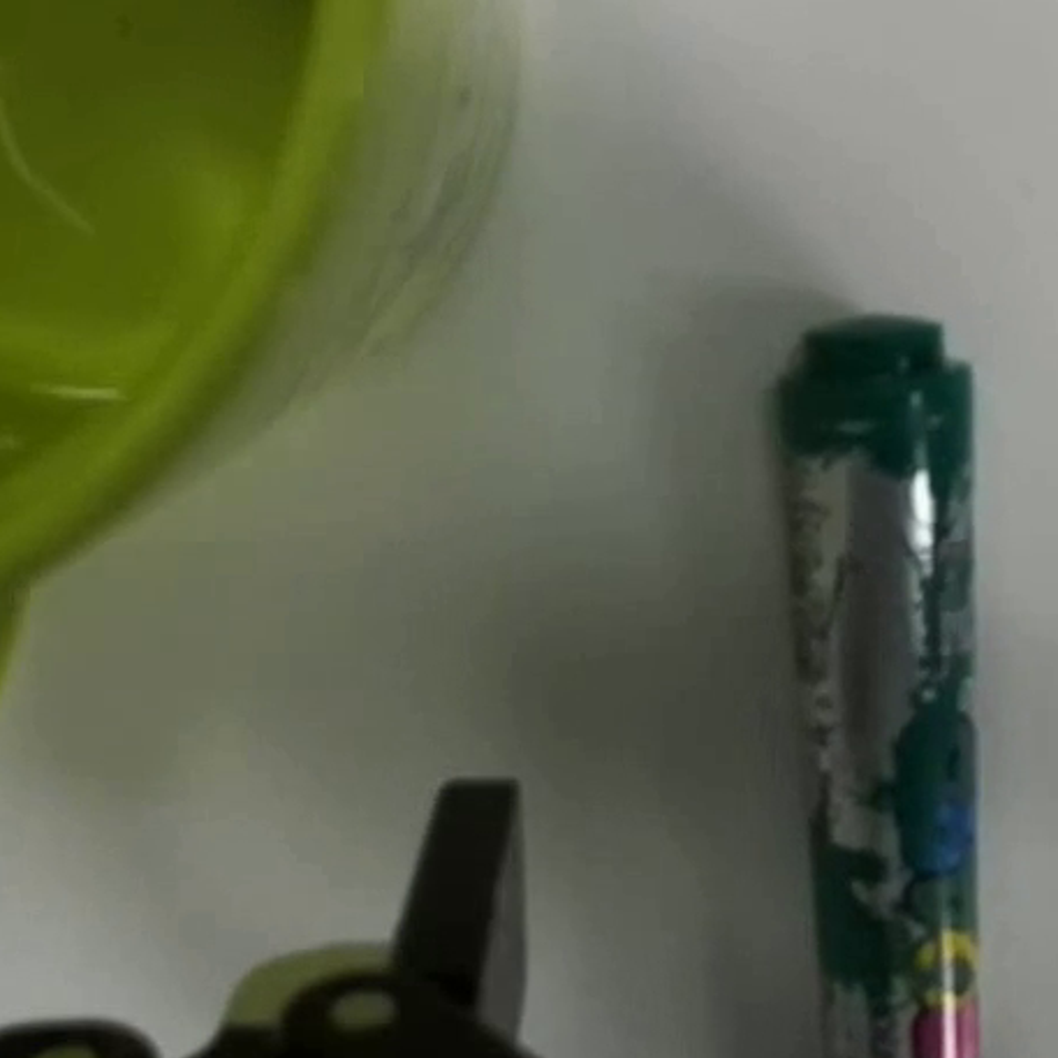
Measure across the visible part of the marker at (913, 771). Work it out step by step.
Physical size ≈ 1.7 cm
Edge pixels: (812, 773), (976, 770)
Apparent size = sqrt((976 - 812)^2 + (773 - 770)^2) = 164 px
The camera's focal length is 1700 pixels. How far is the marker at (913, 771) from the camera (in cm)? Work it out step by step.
Distance from the camera = focal length * physical size / apparent size = 1700 * 1.7 / 164 = 17.6 cm
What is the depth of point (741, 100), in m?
0.174
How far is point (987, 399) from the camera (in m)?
0.182
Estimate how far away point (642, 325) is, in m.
0.179
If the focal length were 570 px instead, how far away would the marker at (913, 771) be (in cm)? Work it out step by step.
Distance from the camera = focal length * physical size / apparent size = 570 * 1.7 / 164 = 5.9 cm
